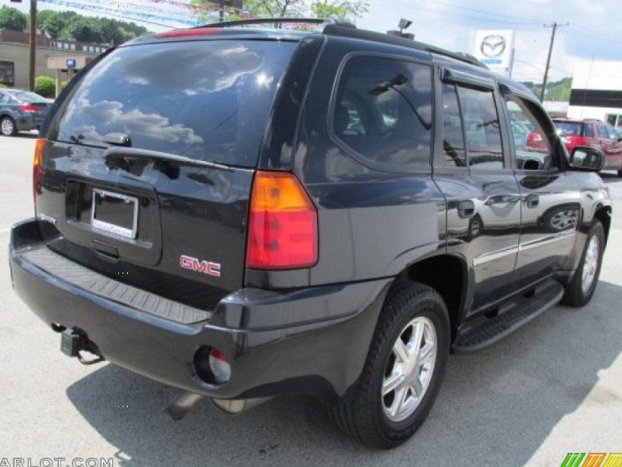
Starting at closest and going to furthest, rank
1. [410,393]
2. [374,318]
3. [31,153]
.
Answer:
[374,318] → [410,393] → [31,153]

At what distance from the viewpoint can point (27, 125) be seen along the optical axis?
18.4m

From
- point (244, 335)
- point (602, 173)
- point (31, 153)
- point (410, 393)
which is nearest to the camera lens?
point (244, 335)

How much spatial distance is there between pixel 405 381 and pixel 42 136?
7.48 ft

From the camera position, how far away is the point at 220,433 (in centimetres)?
283

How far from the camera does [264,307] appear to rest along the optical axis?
83.1 inches

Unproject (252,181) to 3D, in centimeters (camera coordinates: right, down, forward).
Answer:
(-22, -19, 218)

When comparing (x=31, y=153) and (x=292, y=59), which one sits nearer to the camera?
(x=292, y=59)

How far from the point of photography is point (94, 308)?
7.97 feet

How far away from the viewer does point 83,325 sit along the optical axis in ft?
8.20

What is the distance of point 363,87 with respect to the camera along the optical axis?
258 cm

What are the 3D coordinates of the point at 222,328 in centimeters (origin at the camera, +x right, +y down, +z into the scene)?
(-32, 34, 210)

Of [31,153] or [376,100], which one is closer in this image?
[376,100]

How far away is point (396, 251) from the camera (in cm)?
251

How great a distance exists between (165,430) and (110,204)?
111cm

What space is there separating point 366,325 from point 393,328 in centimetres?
22

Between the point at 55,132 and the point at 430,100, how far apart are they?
1.93 metres

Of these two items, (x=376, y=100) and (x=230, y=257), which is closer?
(x=230, y=257)

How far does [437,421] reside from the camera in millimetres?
3108

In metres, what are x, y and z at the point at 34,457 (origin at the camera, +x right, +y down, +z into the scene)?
(-1.20, 0.97, 2.54)

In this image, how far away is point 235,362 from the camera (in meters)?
2.09

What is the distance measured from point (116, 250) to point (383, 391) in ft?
4.43

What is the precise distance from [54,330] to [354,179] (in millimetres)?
1589
